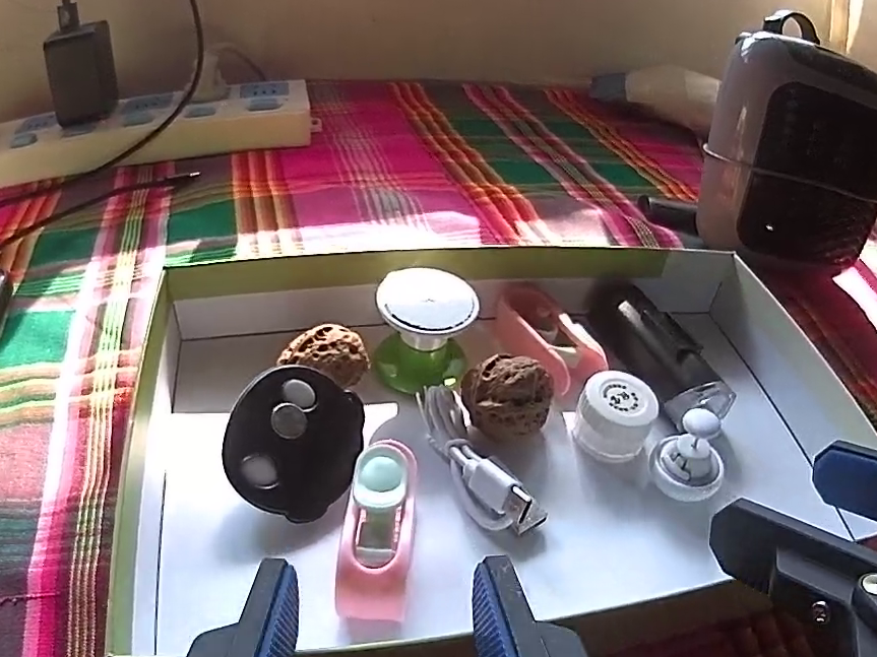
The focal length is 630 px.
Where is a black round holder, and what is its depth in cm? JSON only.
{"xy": [291, 443], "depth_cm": 17.7}
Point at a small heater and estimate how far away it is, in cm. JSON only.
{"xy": [807, 153], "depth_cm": 24.3}
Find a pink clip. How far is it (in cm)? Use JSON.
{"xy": [377, 539], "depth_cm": 16.1}
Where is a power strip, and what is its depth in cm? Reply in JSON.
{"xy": [139, 123], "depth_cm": 34.7}
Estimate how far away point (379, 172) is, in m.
0.348
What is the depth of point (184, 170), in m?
0.349
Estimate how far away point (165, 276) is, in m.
0.211
